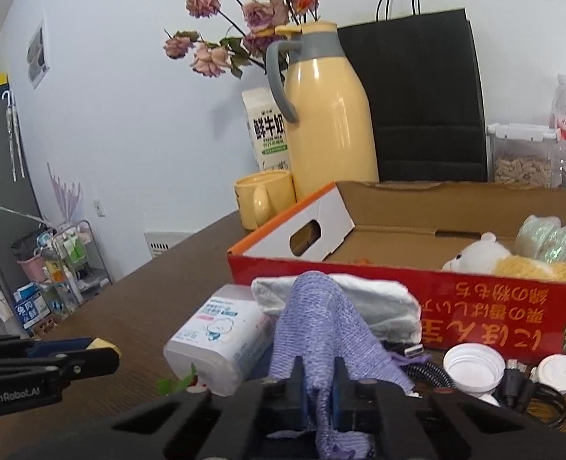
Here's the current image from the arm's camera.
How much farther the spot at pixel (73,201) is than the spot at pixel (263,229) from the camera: 139.7 centimeters.
